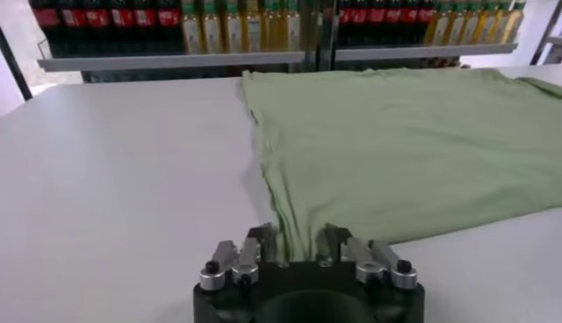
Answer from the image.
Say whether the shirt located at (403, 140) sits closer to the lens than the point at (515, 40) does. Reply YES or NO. YES
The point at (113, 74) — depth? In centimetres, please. 116.4cm
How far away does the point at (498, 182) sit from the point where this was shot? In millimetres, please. 305mm
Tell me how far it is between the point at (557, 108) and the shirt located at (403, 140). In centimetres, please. 31.9cm
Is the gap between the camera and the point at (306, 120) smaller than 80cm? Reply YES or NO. YES
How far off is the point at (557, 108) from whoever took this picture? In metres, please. 0.474m
